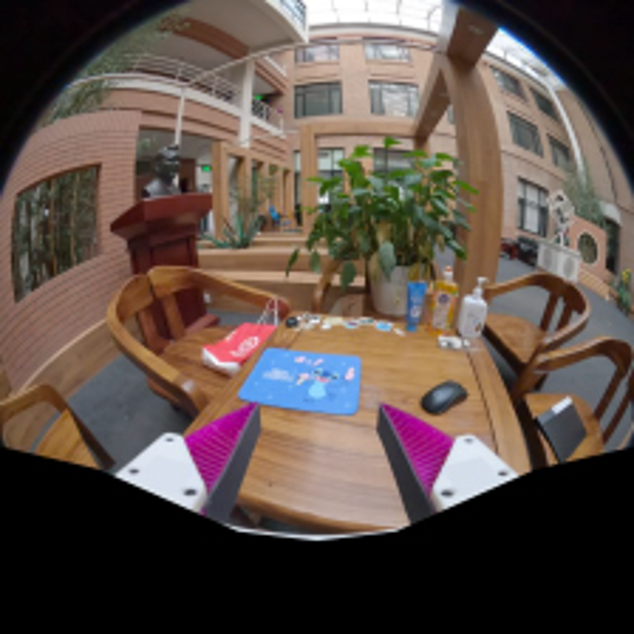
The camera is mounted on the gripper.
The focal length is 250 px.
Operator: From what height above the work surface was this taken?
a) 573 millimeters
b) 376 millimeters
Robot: b) 376 millimeters
